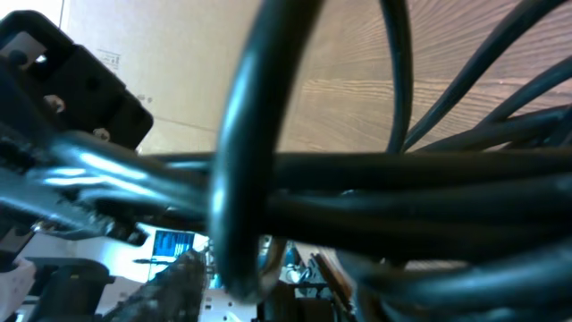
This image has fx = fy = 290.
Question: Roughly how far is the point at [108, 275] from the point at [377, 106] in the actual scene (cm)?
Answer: ~47.1 cm

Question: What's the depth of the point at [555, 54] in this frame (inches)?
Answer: 10.0 in or so.

